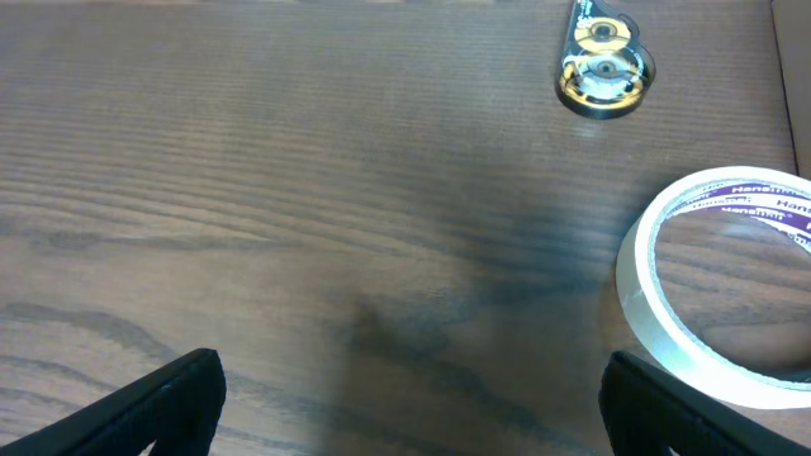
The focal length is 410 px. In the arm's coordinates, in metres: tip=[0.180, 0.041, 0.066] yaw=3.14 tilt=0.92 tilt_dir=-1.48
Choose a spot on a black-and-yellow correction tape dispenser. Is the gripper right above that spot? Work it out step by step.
Black-and-yellow correction tape dispenser: pixel (606, 62)
Where the gripper would land: (431, 399)
Offset right in the image ~ 0.096 m
Offset up in the image ~ 0.161 m
Image right, in the arm's axes = (cos(yaw), sin(yaw)) = (cos(3.14), sin(3.14)) = (-1.000, 0.002)
Image up, in the arm's axes = (-sin(yaw), cos(yaw)) = (-0.002, -1.000)
Move = offset right * image right + offset up * image up = 0.096 * (-1.000, 0.002) + 0.161 * (-0.002, -1.000) = (-0.096, -0.161) m
Target = tip + move = (0.180, 0.041) + (-0.096, -0.161) = (0.084, -0.120) m
Length of the move = sqrt((-0.096)**2 + (-0.161)**2) = 0.187 m
Lined up (within 0.02 m)? 0.187 >= 0.02, so no
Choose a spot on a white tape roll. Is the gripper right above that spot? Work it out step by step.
White tape roll: pixel (764, 194)
Where the gripper would land: (431, 399)
Offset right in the image ~ 0.140 m
Offset up in the image ~ 0.076 m
Image right, in the arm's axes = (cos(yaw), sin(yaw)) = (cos(3.14), sin(3.14)) = (-1.000, 0.002)
Image up, in the arm's axes = (-sin(yaw), cos(yaw)) = (-0.002, -1.000)
Move = offset right * image right + offset up * image up = 0.140 * (-1.000, 0.002) + 0.076 * (-0.002, -1.000) = (-0.140, -0.076) m
Target = tip + move = (0.180, 0.041) + (-0.140, -0.076) = (0.040, -0.035) m
Length of the move = sqrt((-0.140)**2 + (-0.076)**2) = 0.159 m
Lined up (within 0.02 m)? 0.159 >= 0.02, so no
